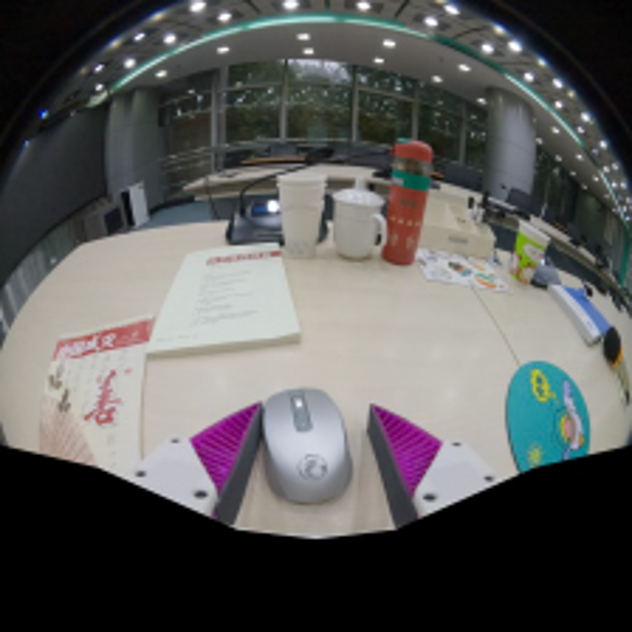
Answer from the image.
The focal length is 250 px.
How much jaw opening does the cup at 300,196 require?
Looks like 5.9 centimeters.
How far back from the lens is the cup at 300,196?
Its depth is about 34.5 centimeters.
